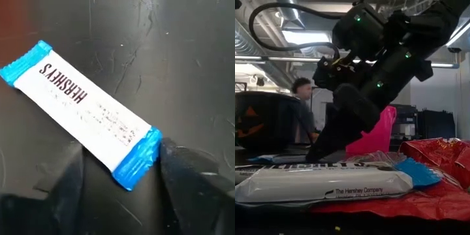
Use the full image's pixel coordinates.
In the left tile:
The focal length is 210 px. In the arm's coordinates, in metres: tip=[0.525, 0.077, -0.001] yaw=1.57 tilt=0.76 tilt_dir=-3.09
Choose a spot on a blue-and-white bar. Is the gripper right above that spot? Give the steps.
Blue-and-white bar: pixel (81, 113)
Where the gripper would land: (120, 152)
Gap right in the picture ≈ -0.020 m
Gap up in the picture ≈ 0.018 m
Picture right, in the arm's axes = (cos(yaw), sin(yaw)) = (cos(1.57), sin(1.57)) = (0.001, 1.000)
Picture up, in the arm's axes = (-sin(yaw), cos(yaw)) = (-1.000, 0.001)
Move = gap right × picture right + gap up × picture up = -0.020 × (0.001, 1.000) + 0.018 × (-1.000, 0.001) = (-0.018, -0.020) m
Goal = tip + move = (0.525, 0.077) + (-0.018, -0.020) = (0.507, 0.057) m
Length of the move = √((-0.018)² + (-0.020)²) = 0.027 m
Lined up (within 0.02 m)? 0.027 ≥ 0.02, so no
